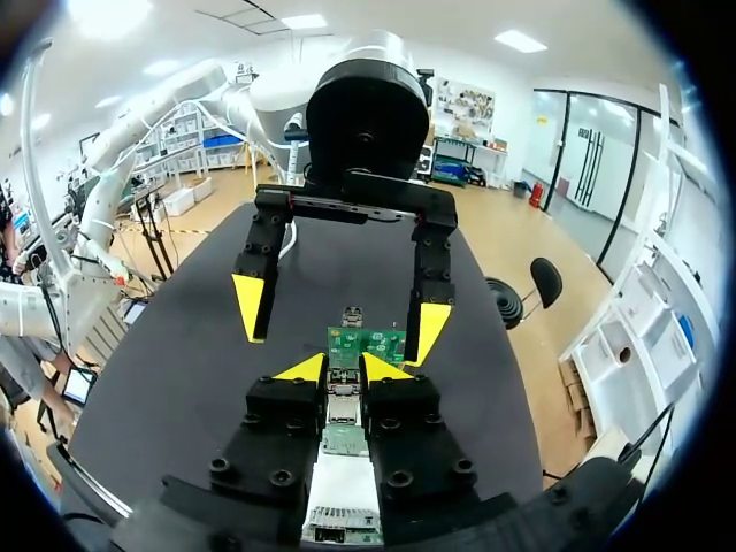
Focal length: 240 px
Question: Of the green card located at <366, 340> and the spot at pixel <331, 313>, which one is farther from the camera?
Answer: the spot at pixel <331, 313>

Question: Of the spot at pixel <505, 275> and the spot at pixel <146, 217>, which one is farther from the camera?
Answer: the spot at pixel <505, 275>

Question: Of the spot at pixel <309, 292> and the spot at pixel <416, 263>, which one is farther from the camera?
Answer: the spot at pixel <309, 292>

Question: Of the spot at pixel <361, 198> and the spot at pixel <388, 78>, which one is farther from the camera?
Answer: the spot at pixel <361, 198>

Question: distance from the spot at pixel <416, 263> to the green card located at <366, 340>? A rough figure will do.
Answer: 78 mm

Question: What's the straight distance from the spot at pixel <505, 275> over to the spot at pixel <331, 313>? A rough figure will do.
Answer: 1816 mm

